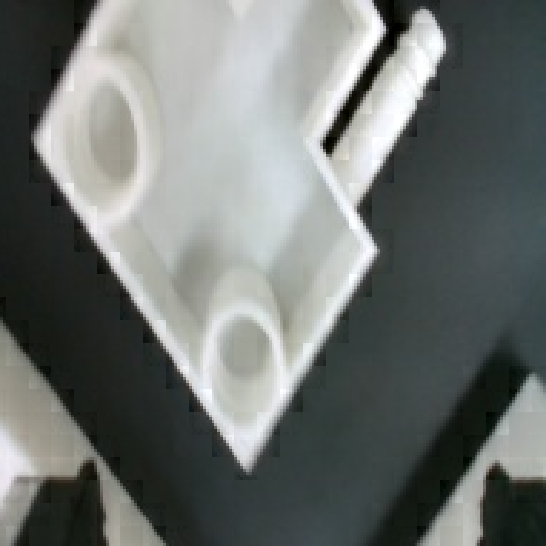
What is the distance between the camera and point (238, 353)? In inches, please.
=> 7.8
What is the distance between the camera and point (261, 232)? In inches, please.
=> 7.5
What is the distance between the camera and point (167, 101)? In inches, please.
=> 7.1
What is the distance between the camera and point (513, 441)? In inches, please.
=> 7.9
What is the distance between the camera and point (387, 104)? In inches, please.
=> 6.6
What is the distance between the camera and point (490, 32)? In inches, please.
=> 7.2
